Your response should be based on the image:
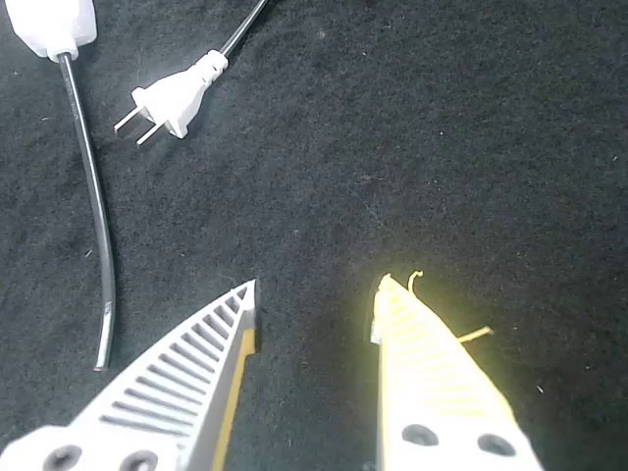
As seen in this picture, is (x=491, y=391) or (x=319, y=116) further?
(x=319, y=116)

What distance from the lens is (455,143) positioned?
17.0cm

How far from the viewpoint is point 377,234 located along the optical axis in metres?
0.161

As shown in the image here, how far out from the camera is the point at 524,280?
0.153 m

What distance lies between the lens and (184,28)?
0.195 m

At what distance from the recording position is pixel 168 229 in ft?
0.553

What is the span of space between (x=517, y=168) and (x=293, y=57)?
9.9 centimetres

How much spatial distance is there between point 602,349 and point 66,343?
0.594 feet

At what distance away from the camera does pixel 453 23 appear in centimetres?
18.7

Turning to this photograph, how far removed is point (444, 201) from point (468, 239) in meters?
0.016

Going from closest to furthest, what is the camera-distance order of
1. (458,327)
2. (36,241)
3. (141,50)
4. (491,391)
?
1. (491,391)
2. (458,327)
3. (36,241)
4. (141,50)

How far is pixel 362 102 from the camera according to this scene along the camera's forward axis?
0.178 m

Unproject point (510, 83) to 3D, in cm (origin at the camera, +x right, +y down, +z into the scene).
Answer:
(8.2, -5.7, 17.6)

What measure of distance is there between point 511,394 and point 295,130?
0.120 metres

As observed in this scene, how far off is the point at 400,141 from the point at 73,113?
0.444 ft

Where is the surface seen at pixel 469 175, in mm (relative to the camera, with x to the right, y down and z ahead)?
(62, -20, 166)

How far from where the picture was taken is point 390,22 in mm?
189

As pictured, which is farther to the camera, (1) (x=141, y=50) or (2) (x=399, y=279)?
(1) (x=141, y=50)

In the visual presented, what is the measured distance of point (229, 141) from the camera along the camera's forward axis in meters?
0.177

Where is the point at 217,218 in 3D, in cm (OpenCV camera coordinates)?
(-3.2, -0.4, 16.8)

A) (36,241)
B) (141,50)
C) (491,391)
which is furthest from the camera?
(141,50)

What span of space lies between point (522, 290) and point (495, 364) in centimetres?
2.7

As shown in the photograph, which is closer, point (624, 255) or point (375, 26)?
point (624, 255)
